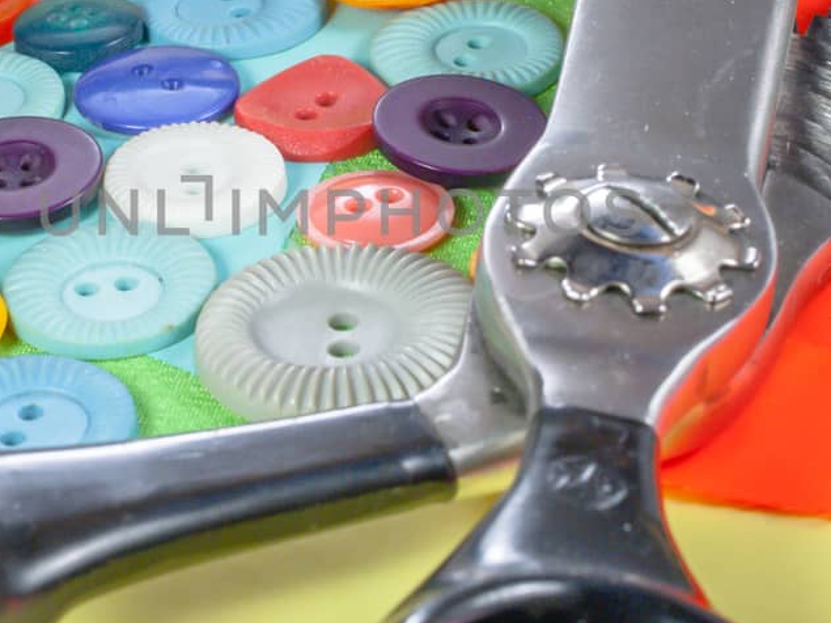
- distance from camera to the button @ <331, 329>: 27 cm
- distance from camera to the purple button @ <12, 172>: 29 cm
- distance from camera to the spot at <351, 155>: 30 cm
